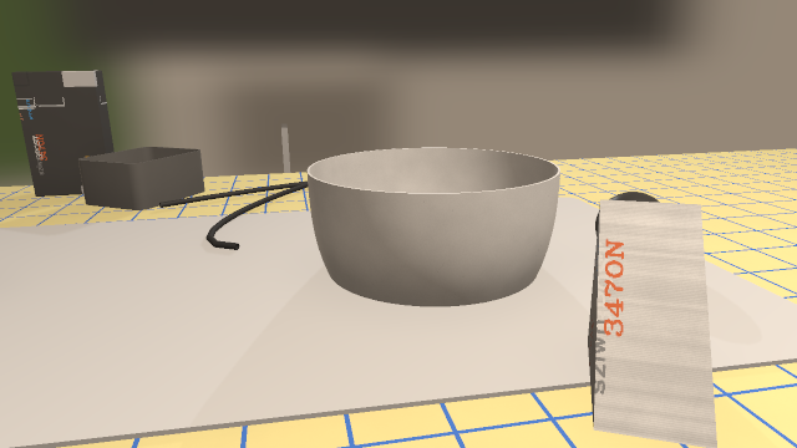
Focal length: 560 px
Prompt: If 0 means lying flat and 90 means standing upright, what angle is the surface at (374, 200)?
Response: 90°

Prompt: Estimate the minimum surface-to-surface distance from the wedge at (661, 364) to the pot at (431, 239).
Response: 54 mm

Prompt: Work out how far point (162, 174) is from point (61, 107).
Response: 144 mm

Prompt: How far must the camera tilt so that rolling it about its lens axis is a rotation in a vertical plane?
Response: 16°

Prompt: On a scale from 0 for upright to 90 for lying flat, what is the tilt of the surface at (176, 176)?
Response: 0°

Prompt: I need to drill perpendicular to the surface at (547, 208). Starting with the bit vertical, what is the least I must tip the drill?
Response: 87°

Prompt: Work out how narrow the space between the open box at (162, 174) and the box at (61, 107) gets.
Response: 13 mm

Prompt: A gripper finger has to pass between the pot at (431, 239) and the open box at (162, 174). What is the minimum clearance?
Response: 243 mm

